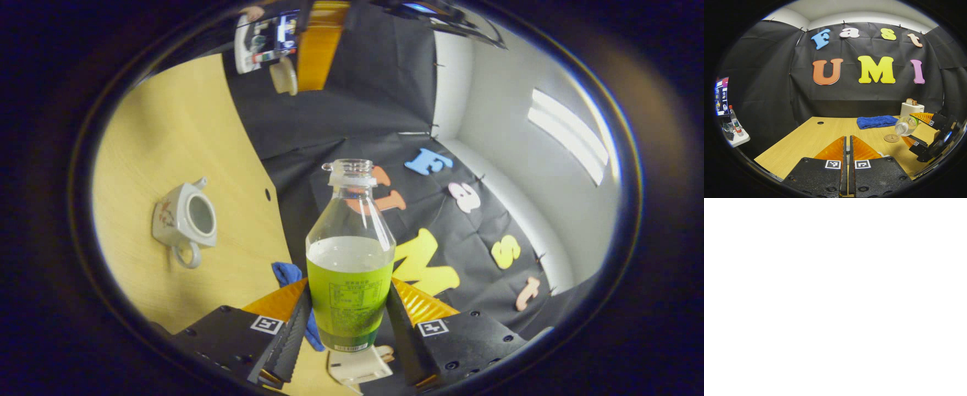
1. Are the camera and the counter seen at (x=809, y=139) less than 18 centimeters apart? Reply YES or NO.
NO
2. Guess how far the surface at (x=777, y=132) is from the lens. [cm] No need to be exact. Just the number.
61
3. Where along the depth axis is the surface at (x=879, y=67), counting from the camera? [cm] No need to be exact. Just the number.
64
4. Distance from the surface at (x=879, y=67) to the counter seen at (x=809, y=139)? [cm] No need to be exact. Just the number.
79
5. What's the spatial distance between the surface at (x=895, y=91) and the surface at (x=830, y=94)? [cm] No need to be exact. Just the number.
56
6. How much distance separates the camera from the surface at (x=830, y=94)? [cm] No need to be exact. Just the number.
74
7. Estimate the distance between the camera and the surface at (x=796, y=158). [cm] No need to be exact. Just the number.
24
